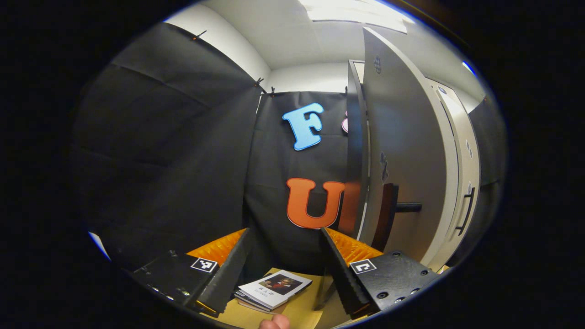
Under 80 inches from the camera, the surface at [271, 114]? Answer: yep
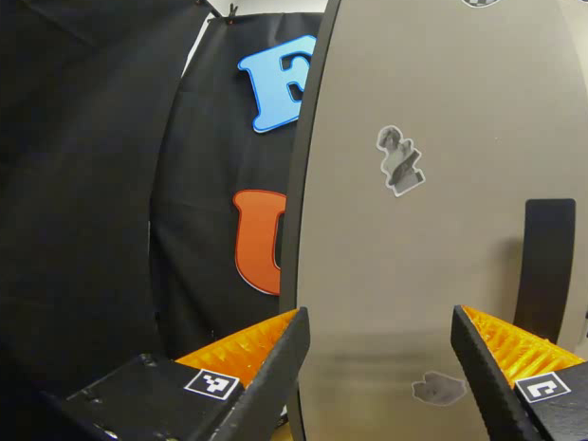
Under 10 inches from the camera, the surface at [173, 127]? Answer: nope
